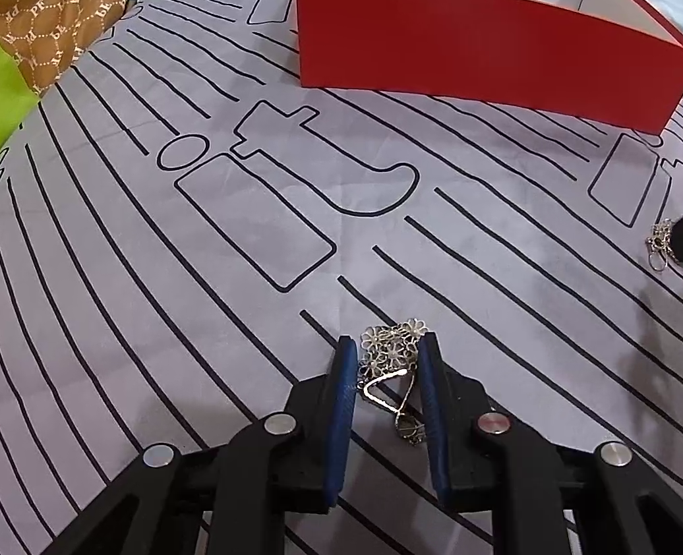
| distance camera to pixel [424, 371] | 4.0in |
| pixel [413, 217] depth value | 6.2in |
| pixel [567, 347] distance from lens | 5.1in |
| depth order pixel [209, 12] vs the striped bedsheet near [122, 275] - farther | pixel [209, 12] |
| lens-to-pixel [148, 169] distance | 6.8in |
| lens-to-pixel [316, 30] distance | 6.7in |
